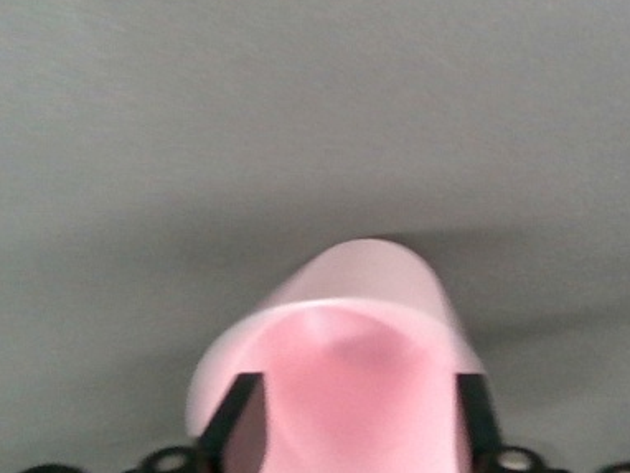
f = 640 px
[request] distance camera the spot at pixel (490, 173)
Measure in cm.
[reply] 23.2 cm.
[request] depth of the pink cup at pixel (352, 371)
Measure in cm.
[reply] 22.2 cm.
[request] Along the viewing direction, how far away is the spot at pixel (274, 460)? Measure in cm.
[reply] 18.0 cm.
